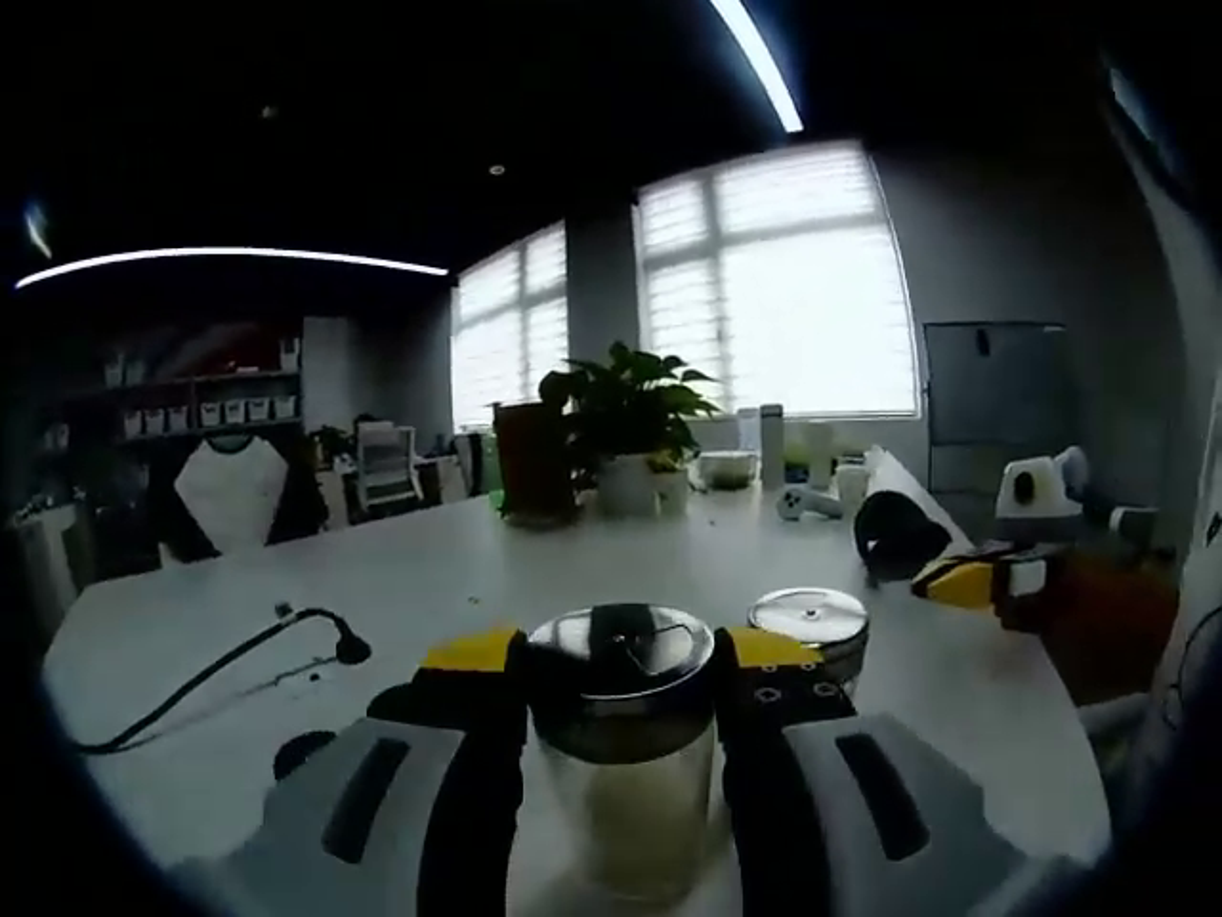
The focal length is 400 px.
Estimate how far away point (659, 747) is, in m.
0.087
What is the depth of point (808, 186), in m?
1.896
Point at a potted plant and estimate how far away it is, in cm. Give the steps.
Position in the image: (625, 409)
Opposite edges: (547, 376), (682, 458)
Span in the image = sqrt((682 - 547)^2 + (458 - 376)^2) = 158 px
Physical span ≈ 35.3 cm
Depth = focal length * physical span / span in the image = 400 * 35.3 / 158 = 89.4 cm
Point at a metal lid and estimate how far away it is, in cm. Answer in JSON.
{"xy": [825, 619], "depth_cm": 13.9}
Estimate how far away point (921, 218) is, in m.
1.514
